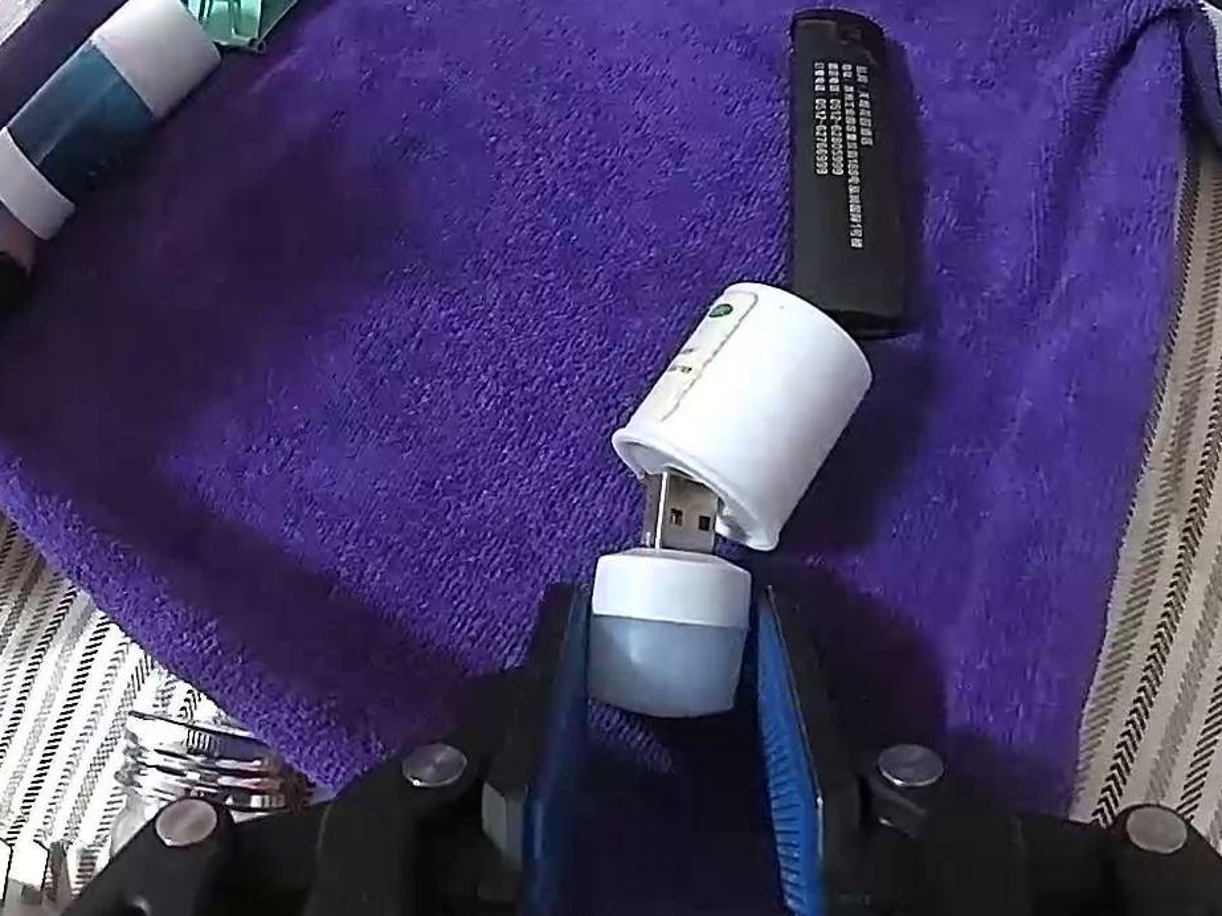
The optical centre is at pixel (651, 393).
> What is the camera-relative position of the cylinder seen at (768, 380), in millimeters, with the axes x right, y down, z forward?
(14, -3, 114)
